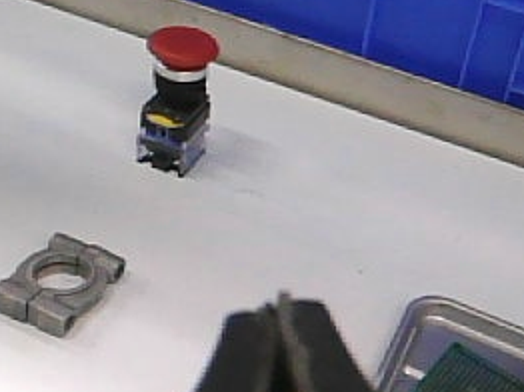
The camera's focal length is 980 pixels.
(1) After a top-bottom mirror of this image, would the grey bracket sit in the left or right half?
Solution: Left
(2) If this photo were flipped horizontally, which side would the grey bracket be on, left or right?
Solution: Right
